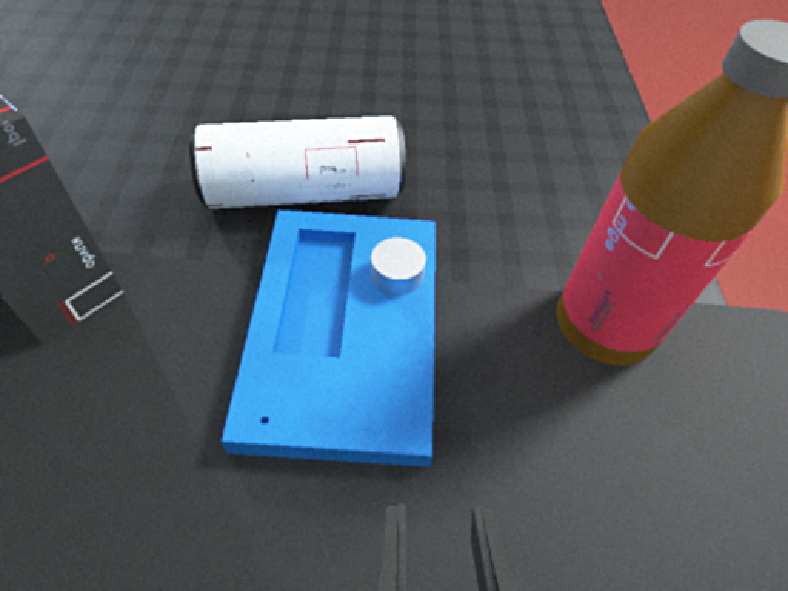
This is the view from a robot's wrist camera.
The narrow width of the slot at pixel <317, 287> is 0.036 meters.
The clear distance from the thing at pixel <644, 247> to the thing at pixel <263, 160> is 0.122 meters.
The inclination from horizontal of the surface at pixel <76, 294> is 90 deg.
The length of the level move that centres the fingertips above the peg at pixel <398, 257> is 0.174 meters.
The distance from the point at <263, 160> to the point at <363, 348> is 0.136 meters.
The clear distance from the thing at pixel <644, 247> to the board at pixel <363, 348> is 0.076 meters.
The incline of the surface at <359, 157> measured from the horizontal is 48 deg.
